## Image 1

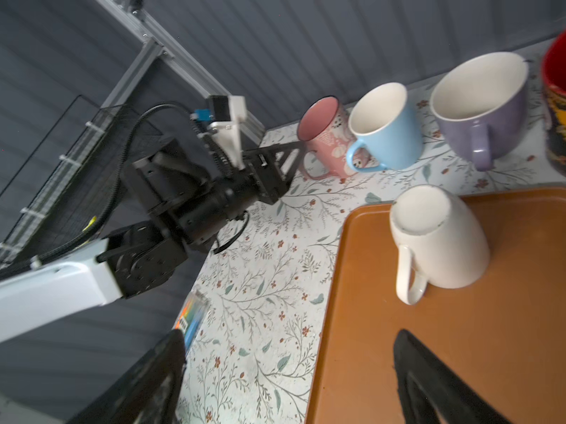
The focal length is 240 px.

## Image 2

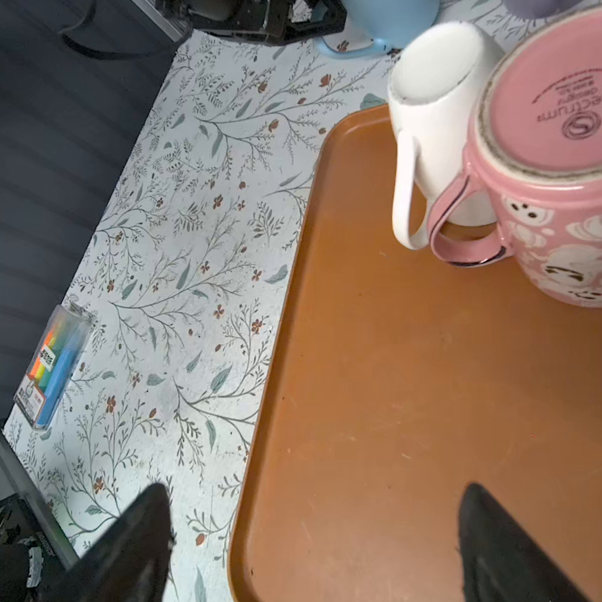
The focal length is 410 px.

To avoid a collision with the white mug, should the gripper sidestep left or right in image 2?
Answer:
Left.
